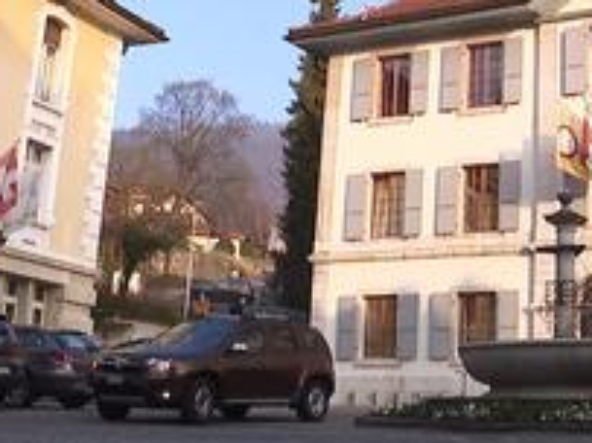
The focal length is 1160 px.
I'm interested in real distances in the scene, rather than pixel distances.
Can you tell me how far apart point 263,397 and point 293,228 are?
1214 inches

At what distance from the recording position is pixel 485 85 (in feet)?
102

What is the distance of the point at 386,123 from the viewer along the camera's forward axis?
32.3m

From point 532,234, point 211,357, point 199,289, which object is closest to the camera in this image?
point 211,357

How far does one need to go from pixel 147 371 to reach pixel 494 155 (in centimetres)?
1489

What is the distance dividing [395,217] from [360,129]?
2758 millimetres

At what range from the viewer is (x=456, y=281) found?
98.2ft

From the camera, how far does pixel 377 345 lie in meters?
31.2

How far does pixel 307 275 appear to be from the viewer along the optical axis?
161ft

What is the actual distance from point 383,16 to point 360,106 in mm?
2638

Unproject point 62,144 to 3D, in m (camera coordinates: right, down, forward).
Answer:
(-6.48, -2.28, 35.00)

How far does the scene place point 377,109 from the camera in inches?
1285

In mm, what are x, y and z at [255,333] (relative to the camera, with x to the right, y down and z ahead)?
(-574, 1733, 18985)

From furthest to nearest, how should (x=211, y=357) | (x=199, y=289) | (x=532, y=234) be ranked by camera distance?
(x=199, y=289) → (x=532, y=234) → (x=211, y=357)

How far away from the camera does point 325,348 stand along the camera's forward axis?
20.5m

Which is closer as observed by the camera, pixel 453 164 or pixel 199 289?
pixel 453 164

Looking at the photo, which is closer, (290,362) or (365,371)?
(290,362)

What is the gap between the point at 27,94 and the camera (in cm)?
3346

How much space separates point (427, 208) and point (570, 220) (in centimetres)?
1133

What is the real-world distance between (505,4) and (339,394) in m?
11.2

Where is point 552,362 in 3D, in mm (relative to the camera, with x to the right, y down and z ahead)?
(3857, 2150, 17455)

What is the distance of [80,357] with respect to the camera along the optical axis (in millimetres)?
24184

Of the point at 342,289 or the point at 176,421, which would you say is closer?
the point at 176,421
